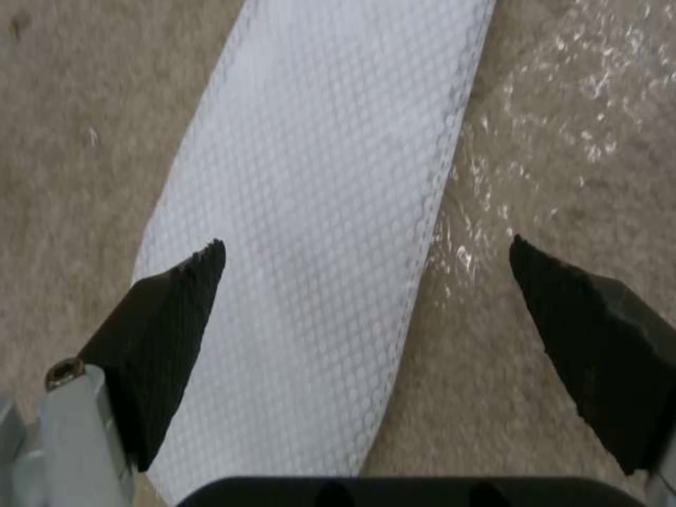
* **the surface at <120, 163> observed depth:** 15.6 cm
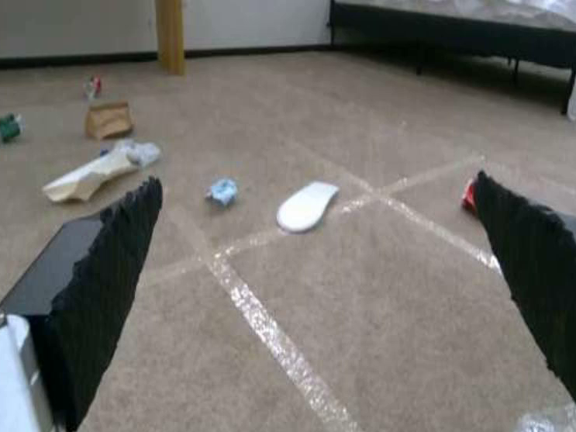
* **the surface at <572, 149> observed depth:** 155.9 cm
